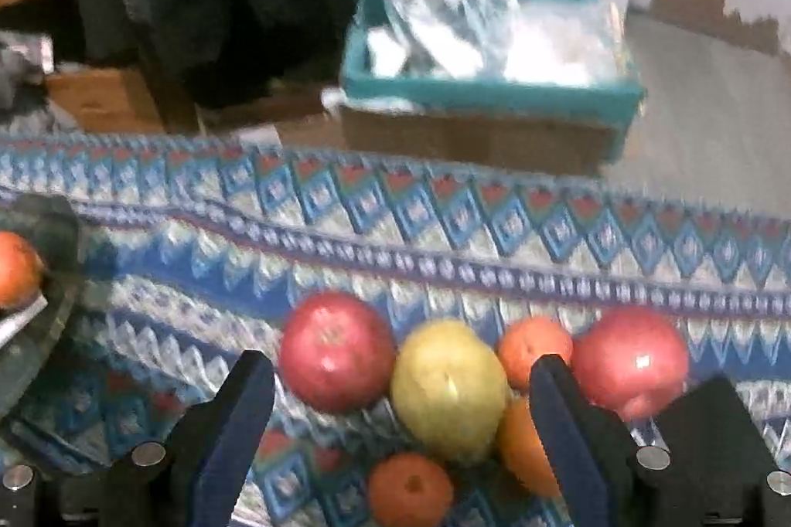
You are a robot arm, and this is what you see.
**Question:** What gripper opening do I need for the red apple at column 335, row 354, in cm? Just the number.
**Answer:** 6.1

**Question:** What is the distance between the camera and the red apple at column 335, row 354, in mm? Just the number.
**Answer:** 241

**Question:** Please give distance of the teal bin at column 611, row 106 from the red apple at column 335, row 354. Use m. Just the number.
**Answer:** 0.433

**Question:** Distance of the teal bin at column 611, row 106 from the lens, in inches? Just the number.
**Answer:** 19.5

